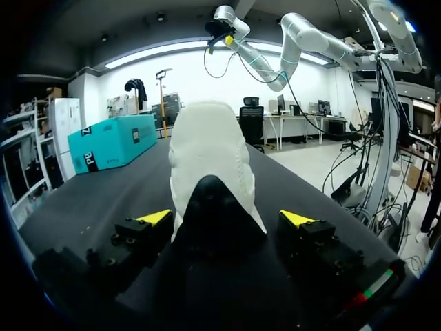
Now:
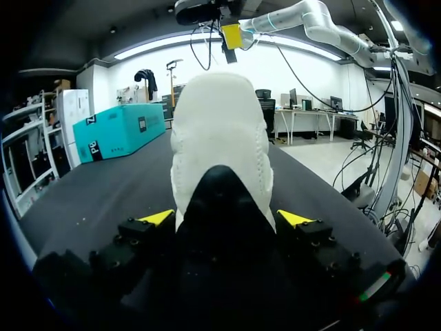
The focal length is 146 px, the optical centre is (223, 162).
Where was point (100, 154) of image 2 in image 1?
[96, 165]
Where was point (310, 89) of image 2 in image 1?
[297, 95]
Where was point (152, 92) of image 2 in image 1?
[142, 102]
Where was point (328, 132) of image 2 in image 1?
[317, 136]
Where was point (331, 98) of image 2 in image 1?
[319, 102]
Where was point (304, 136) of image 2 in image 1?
[293, 141]
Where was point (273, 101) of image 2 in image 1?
[262, 107]
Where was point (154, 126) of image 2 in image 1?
[147, 137]
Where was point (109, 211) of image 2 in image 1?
[112, 219]
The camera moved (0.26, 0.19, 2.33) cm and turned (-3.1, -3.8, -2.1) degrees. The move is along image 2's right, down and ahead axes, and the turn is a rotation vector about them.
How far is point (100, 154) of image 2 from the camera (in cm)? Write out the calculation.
Same point in image 1: (96, 165)
Lens distortion: too large to triangulate
Depth by eye ≈ 35.9 cm
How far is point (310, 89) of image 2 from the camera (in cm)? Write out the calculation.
Same point in image 1: (297, 95)
Lens distortion: too large to triangulate
Depth by eye ≈ 296.0 cm
